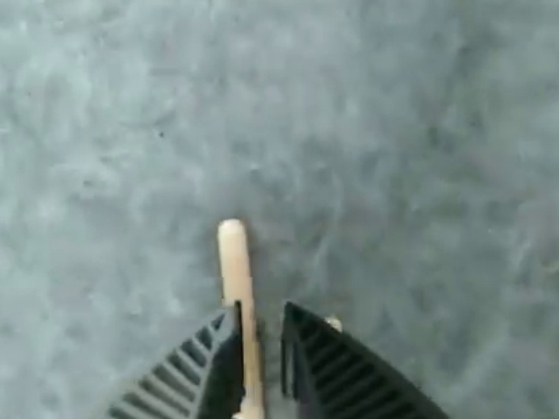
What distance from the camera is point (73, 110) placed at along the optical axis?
0.435ft

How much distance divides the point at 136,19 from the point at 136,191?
1.41 inches

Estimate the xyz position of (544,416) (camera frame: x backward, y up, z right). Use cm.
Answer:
(-12.5, -4.4, 5.6)

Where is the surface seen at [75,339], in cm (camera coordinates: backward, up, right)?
(-13.0, -2.8, -4.3)

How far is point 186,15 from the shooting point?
0.131m

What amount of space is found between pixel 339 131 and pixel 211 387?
5.9 centimetres

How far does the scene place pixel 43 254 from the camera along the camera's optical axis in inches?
5.22

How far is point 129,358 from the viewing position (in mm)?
129

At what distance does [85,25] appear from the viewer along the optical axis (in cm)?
13.3

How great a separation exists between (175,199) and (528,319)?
3.10 inches

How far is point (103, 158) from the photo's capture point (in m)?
0.132

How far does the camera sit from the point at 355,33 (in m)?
0.129

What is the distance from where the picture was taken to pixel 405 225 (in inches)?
5.02

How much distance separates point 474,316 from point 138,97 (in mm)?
85

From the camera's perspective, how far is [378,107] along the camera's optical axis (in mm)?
128

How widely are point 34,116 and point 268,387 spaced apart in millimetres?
76

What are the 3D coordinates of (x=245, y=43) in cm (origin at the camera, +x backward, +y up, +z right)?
(-13.0, 3.5, -0.7)

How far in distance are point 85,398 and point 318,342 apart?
54 mm
